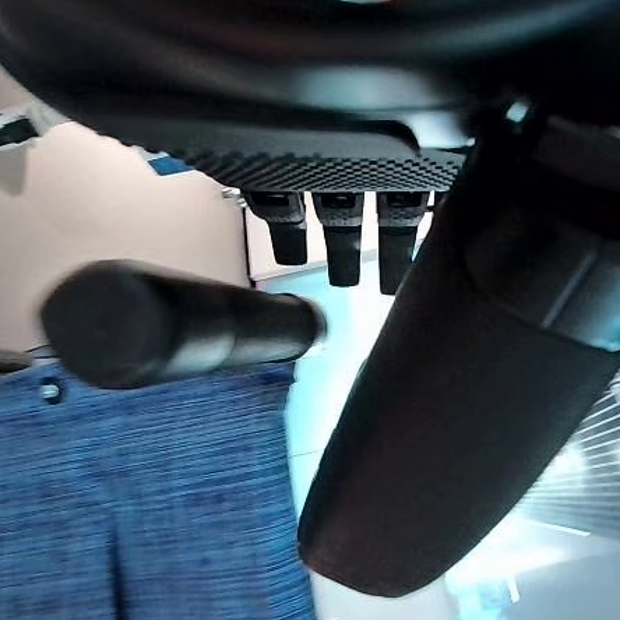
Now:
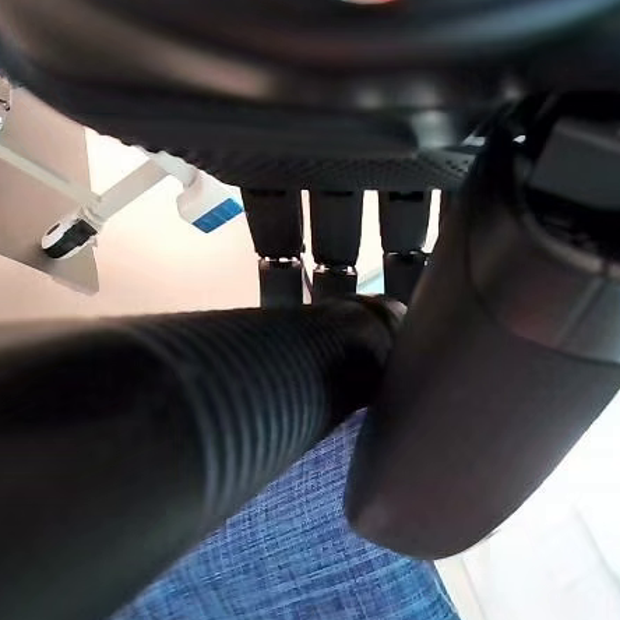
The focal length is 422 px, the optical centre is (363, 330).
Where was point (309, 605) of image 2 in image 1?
[202, 497]
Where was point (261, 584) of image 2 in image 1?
[167, 478]
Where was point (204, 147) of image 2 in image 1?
on the gripper
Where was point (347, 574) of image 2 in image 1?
[238, 479]
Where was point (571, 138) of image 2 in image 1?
on the gripper
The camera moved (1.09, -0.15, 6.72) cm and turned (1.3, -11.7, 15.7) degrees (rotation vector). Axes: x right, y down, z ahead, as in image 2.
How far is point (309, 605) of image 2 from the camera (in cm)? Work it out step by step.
In image 1: (202, 497)
Lens distortion: small
Corrected for the turn = (202, 497) rotated by (-1.3, 11.7, -15.7) degrees = (342, 525)
Disparity in y = 525 − 605 = -80 px
Pixels from centre = 525 − 330 = 195 px
Depth = (focal length × move down − pixels from centre × move ahead) ÷ disparity = (422 × (-0.15) − 195 × 6.72) ÷ (-80) = (-63.3 − 1310.4) ÷ (-80) = -1373.7 ÷ (-80) = 17.2 cm
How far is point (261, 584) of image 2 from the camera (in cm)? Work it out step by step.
In image 1: (167, 478)
Lens distortion: small
Corrected for the turn = (167, 478) rotated by (-1.3, 11.7, -15.7) degrees = (307, 514)
Disparity in y = 514 − 584 = -70 px
Pixels from centre = 514 − 330 = 184 px
Depth = (focal length × move down − pixels from centre × move ahead) ÷ disparity = (422 × (-0.15) − 184 × 6.72) ÷ (-70) = (-63.3 − 1236.48) ÷ (-70) = -1299.78 ÷ (-70) = 18.6 cm
